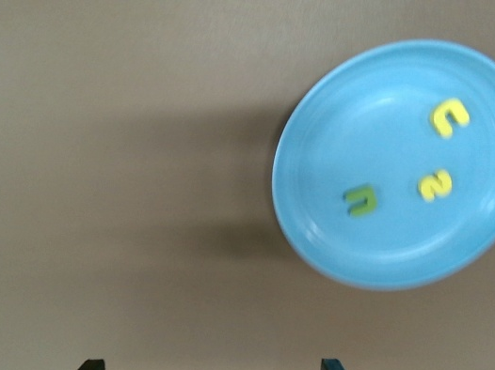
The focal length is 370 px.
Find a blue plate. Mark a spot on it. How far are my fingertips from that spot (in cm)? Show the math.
Where the fingertips would meet: at (214, 367), depth ≈ 16.4 cm
Blue plate: at (375, 113), depth ≈ 28.4 cm
Forward = object depth - fingertip depth = 28.4 - 16.4 = 12.0 cm
Right of the fingertips ≈ 11.9 cm
Down from the fingertips ≈ -15.3 cm
Straight-line distance = √(forward² + right² + down²) = √(12.0² + 11.9² + (-15.3)²) = 22.8 cm
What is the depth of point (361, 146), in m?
0.295
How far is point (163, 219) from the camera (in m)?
0.334
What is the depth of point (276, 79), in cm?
28.1
